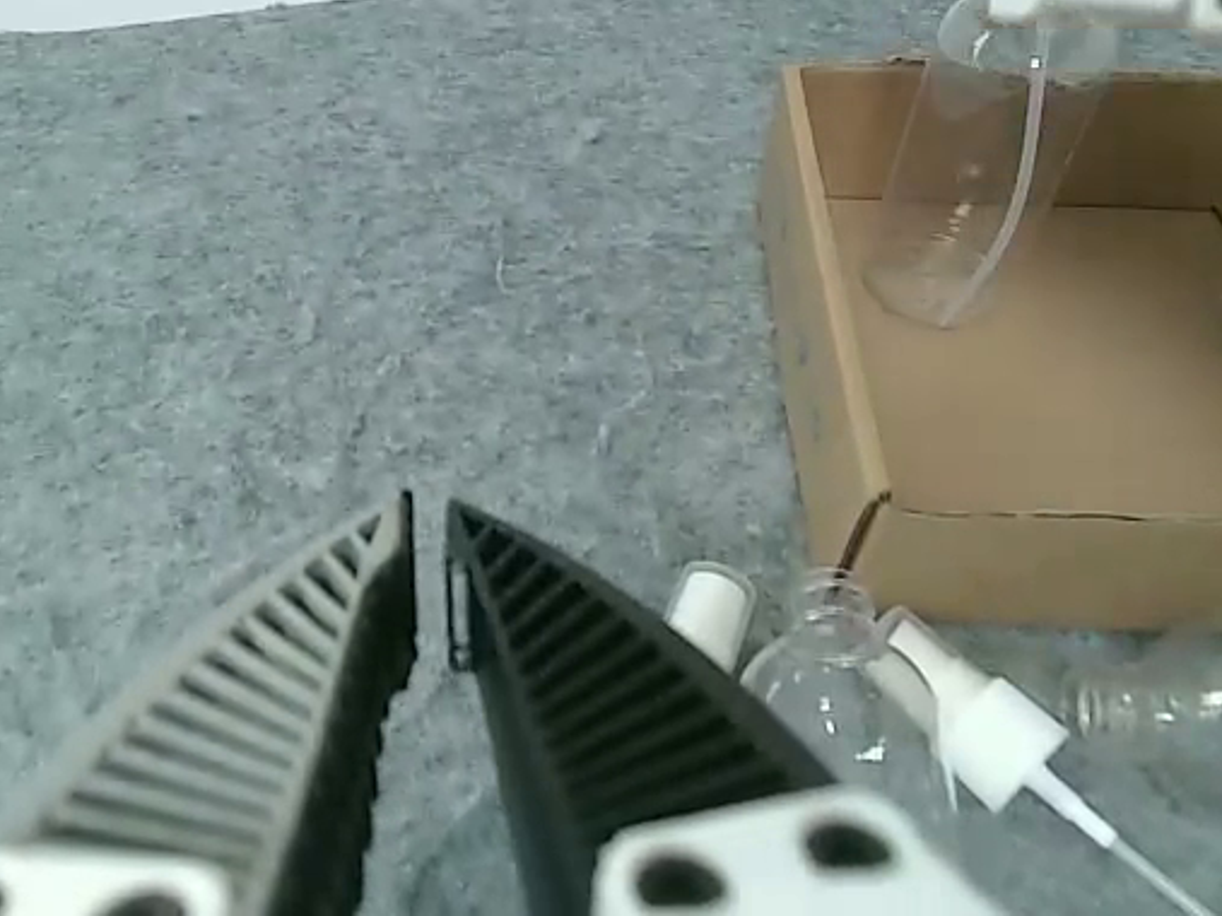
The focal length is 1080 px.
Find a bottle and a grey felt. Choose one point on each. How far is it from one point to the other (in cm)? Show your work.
Bottle: pixel (1008, 95), depth ≈ 25.3 cm
Grey felt: pixel (131, 302), depth ≈ 30.1 cm
Gap across the image ≈ 22.6 cm
Depth gap = 30.1 - 25.3 = 4.8 cm
Distance = sqrt(gap across the image^2 + depth gap^2) = sqrt(22.6^2 + 4.8^2) = 23.1 cm
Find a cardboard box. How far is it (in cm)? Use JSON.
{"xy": [1078, 459], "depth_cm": 26.8}
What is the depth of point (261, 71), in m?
0.375
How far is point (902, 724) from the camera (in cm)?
21.8
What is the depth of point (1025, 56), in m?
0.247
